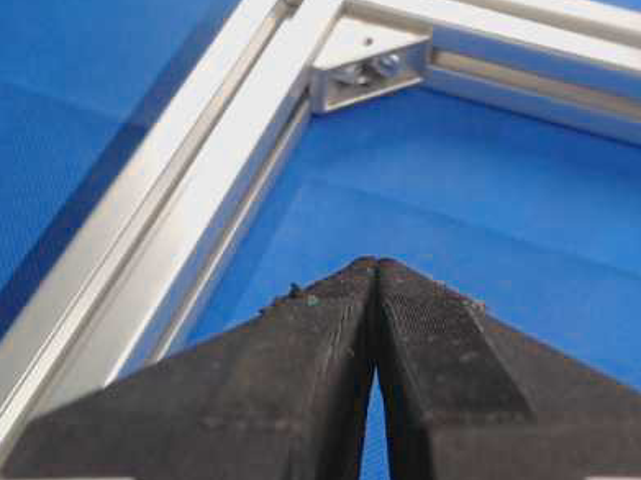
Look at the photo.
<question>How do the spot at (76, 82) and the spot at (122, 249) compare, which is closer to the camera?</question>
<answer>Between the spot at (122, 249) and the spot at (76, 82), the nearer to the camera turns out to be the spot at (122, 249).</answer>
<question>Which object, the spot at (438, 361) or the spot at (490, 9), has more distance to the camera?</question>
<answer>Of the spot at (438, 361) and the spot at (490, 9), the one with the larger depth is the spot at (490, 9).</answer>
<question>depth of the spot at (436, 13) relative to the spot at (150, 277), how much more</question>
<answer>Relative to the camera, the spot at (436, 13) is deeper than the spot at (150, 277) by 2.5 inches.</answer>
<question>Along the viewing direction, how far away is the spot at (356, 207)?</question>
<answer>In this image, the depth of the spot at (356, 207) is roughly 12.1 inches.</answer>
